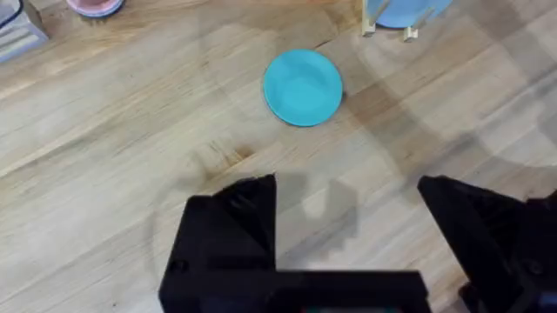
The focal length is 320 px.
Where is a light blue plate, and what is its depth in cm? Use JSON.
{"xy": [302, 82], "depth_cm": 46.1}
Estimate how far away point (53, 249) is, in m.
0.396
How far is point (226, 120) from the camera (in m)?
0.445
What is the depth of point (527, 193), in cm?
48.6
